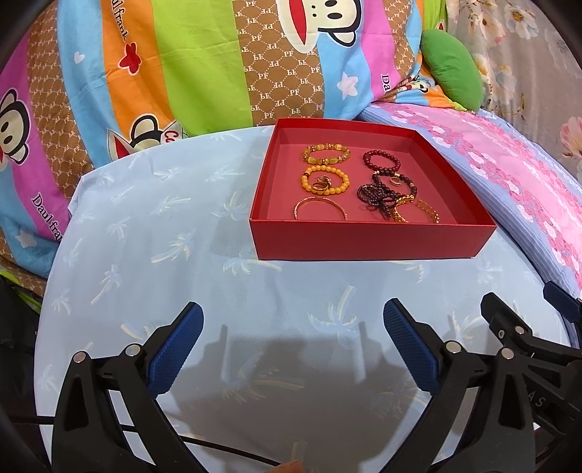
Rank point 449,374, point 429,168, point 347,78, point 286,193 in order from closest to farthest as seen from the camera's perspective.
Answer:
1. point 449,374
2. point 286,193
3. point 429,168
4. point 347,78

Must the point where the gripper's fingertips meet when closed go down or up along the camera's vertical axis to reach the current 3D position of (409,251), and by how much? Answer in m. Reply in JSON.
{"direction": "up", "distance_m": 0.020}

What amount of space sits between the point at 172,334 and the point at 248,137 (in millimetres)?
355

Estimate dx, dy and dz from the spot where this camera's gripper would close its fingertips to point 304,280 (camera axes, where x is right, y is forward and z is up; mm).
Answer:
(12, 55, -2)

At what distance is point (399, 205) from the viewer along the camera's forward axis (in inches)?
9.75

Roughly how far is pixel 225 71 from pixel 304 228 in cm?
32.9

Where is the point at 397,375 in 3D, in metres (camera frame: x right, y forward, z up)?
(0.077, 0.126, -0.101)

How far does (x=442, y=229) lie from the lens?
16.0 centimetres

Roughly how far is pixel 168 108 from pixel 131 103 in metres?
0.080

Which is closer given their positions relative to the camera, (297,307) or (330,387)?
(330,387)

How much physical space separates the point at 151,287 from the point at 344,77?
47.0cm

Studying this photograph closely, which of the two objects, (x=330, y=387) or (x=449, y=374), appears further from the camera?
(x=330, y=387)

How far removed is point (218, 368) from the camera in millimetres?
136

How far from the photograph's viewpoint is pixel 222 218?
23.9cm

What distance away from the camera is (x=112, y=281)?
18.2 cm

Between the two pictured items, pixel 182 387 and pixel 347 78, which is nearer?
pixel 182 387

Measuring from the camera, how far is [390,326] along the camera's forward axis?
0.308ft

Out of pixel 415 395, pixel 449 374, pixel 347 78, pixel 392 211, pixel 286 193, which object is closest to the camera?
pixel 449 374

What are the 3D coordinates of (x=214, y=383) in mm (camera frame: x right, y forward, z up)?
(-54, 128, -105)

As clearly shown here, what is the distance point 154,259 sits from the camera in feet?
0.665

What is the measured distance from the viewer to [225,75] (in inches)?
11.86

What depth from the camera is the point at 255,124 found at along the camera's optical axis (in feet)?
1.229

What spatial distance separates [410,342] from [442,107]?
748 mm

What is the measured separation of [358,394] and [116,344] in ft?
0.669

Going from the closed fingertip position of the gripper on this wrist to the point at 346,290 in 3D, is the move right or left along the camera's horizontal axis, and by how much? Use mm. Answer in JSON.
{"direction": "right", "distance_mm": 46}

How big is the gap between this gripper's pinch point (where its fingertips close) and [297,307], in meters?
0.045

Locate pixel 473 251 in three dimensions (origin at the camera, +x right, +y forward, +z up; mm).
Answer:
(196, 182, -16)
